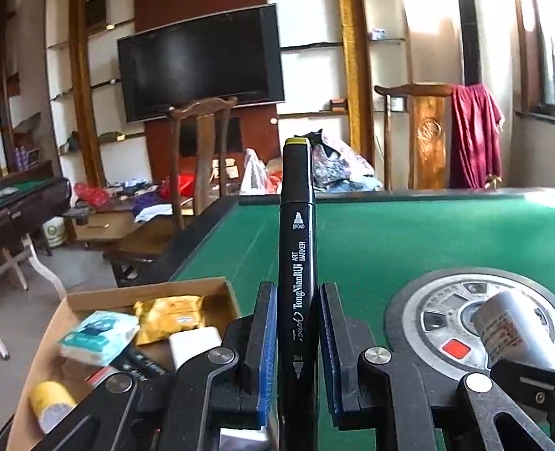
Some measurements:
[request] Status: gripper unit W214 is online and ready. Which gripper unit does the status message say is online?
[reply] The status message says gripper unit W214 is online.
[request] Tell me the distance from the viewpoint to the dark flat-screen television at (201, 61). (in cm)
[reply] 204 cm
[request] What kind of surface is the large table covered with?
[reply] A green tabletop surface
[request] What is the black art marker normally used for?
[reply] It is used for drawing and colouring.
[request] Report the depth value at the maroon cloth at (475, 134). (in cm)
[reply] 109 cm
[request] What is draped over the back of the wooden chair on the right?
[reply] A dark red cloth
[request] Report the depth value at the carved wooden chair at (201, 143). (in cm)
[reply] 108 cm
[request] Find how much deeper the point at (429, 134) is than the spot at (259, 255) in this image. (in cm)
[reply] 71 cm
